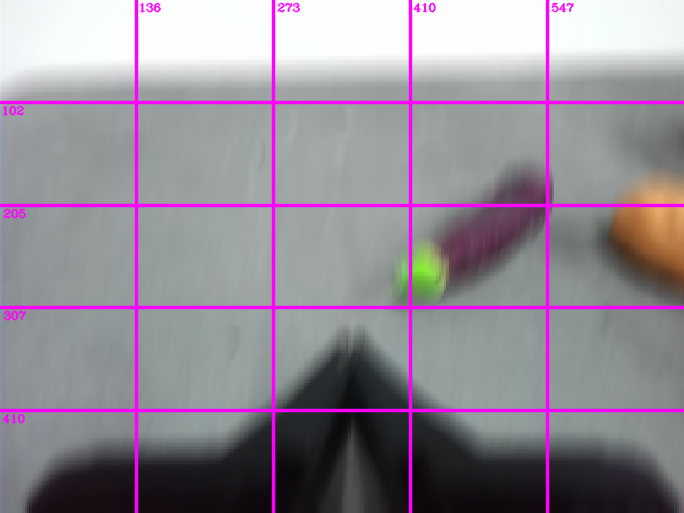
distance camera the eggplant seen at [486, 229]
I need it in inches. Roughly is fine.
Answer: 12 in
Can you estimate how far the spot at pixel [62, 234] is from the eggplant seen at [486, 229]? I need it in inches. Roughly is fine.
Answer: 12 in
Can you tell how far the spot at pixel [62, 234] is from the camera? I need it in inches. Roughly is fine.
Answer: 14 in
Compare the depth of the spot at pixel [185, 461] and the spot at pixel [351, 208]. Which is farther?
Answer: the spot at pixel [351, 208]
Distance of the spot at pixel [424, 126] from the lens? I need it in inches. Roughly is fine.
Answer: 21 in
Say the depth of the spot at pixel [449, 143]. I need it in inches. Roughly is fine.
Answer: 19 in
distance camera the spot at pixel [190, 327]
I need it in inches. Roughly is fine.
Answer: 11 in
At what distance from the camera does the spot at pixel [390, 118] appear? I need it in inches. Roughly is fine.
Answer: 21 in
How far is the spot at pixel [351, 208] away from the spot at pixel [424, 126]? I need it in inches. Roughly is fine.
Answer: 7 in
